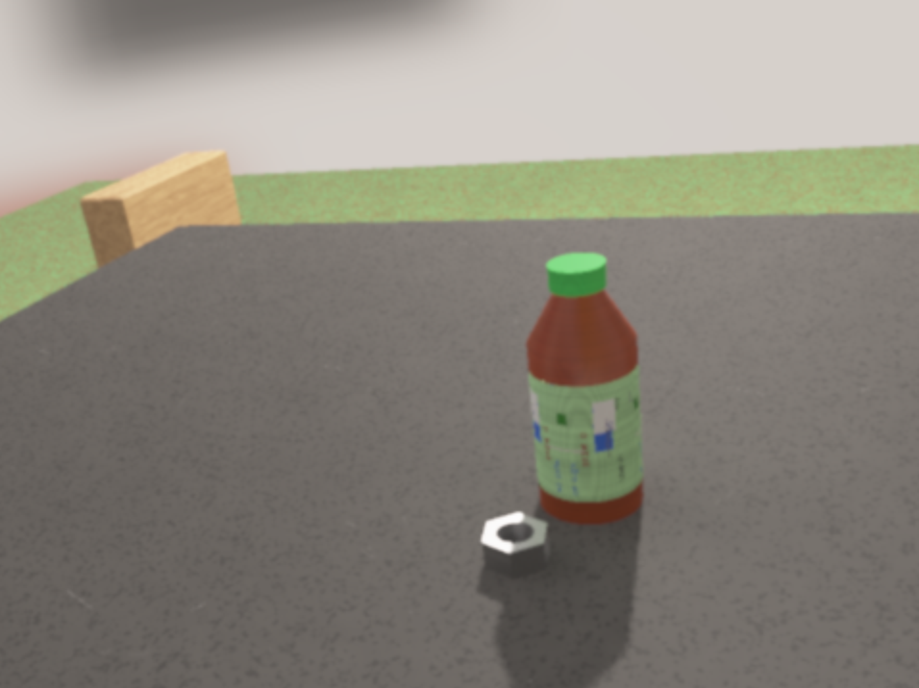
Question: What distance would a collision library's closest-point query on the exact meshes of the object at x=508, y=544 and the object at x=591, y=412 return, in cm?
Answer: 3 cm

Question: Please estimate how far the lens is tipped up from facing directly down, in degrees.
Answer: 67°

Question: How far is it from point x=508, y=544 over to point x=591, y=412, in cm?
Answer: 8 cm

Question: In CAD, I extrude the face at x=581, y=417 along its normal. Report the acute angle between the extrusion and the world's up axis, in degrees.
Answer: 90°

